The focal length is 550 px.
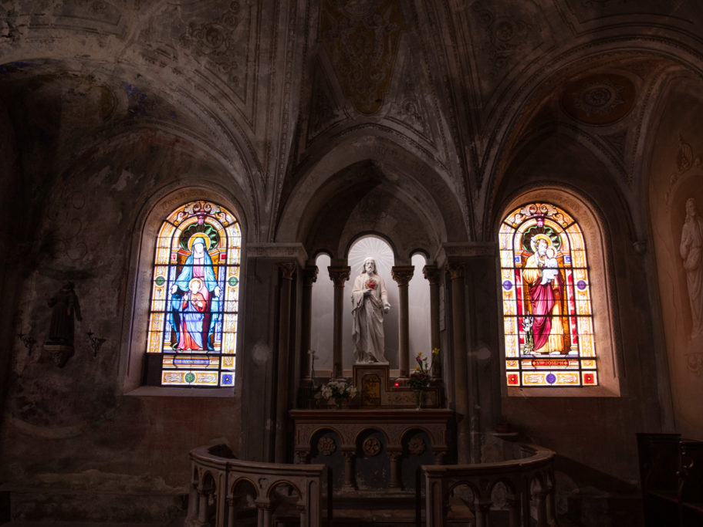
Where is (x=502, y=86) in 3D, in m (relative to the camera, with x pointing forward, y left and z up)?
(8.83, -2.43, 2.85)

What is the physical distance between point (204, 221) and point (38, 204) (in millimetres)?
2910

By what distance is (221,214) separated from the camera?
1077 centimetres

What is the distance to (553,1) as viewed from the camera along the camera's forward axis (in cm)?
783

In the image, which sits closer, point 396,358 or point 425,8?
point 425,8

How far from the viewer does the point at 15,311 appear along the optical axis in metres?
9.70

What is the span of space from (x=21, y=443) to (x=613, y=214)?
10841mm

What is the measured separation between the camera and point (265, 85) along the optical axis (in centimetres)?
901

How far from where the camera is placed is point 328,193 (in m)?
10.1

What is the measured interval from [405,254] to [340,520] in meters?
4.98

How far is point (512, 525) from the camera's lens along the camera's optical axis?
225 inches

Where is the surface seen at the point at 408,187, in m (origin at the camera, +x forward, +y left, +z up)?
(10.05, -1.04, 1.39)

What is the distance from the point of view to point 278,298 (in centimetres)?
921

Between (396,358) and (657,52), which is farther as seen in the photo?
(396,358)

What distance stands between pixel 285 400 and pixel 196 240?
3746mm

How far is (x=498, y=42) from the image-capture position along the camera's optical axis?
845cm

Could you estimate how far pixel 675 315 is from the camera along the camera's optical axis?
8541mm

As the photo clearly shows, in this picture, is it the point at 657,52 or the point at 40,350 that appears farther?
the point at 40,350

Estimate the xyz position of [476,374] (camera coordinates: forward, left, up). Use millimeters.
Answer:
(8714, -1978, -1757)

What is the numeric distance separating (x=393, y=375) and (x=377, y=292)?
1.64m

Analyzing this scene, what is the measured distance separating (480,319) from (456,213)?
1866 mm
